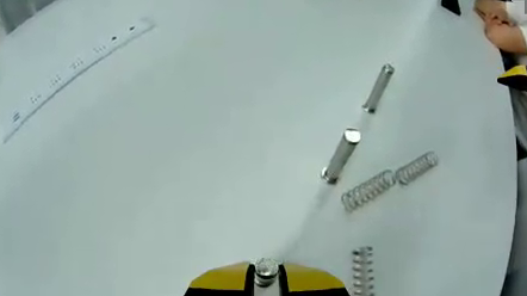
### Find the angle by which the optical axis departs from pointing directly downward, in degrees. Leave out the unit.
34

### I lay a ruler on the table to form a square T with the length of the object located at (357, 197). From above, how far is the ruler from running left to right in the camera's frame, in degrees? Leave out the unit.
61

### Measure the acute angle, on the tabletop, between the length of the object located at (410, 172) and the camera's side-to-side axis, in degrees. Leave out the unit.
23

